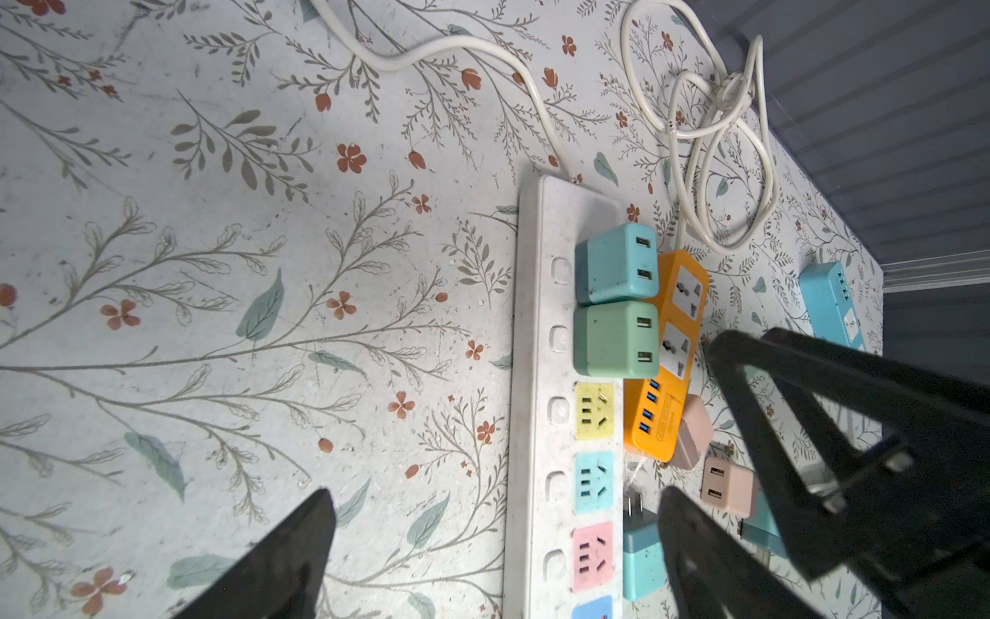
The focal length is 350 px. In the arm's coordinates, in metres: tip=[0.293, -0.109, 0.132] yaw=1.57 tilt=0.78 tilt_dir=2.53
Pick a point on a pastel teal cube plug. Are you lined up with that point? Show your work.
Pastel teal cube plug: pixel (616, 331)
Where the gripper would land, going straight down: (392, 432)
Offset right in the picture ≈ 0.106 m
Offset up in the picture ≈ 0.052 m
Picture right, in the arm's axes = (cos(yaw), sin(yaw)) = (cos(1.57), sin(1.57)) = (0.001, 1.000)
Picture up, in the arm's axes = (-sin(yaw), cos(yaw)) = (-1.000, 0.001)
Move = offset right × picture right + offset up × picture up = 0.106 × (0.001, 1.000) + 0.052 × (-1.000, 0.001) = (-0.052, 0.106) m
New position = tip + move = (0.293, -0.109) + (-0.052, 0.106) = (0.241, -0.003) m
Distance to move = √((-0.052)² + 0.106²) = 0.118 m
Lined up (within 0.02 m)? 0.118 ≥ 0.02, so no
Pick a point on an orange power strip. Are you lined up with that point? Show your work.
Orange power strip: pixel (655, 398)
Where the gripper would land, going straight down: (392, 432)
Offset right in the picture ≈ 0.190 m
Offset up in the picture ≈ 0.010 m
Picture right, in the arm's axes = (cos(yaw), sin(yaw)) = (cos(1.57), sin(1.57)) = (0.001, 1.000)
Picture up, in the arm's axes = (-sin(yaw), cos(yaw)) = (-1.000, 0.001)
Move = offset right × picture right + offset up × picture up = 0.190 × (0.001, 1.000) + 0.010 × (-1.000, 0.001) = (-0.010, 0.190) m
New position = tip + move = (0.293, -0.109) + (-0.010, 0.190) = (0.283, 0.081) m
Distance to move = √((-0.010)² + 0.190²) = 0.190 m
Lined up (within 0.02 m)? 0.190 ≥ 0.02, so no
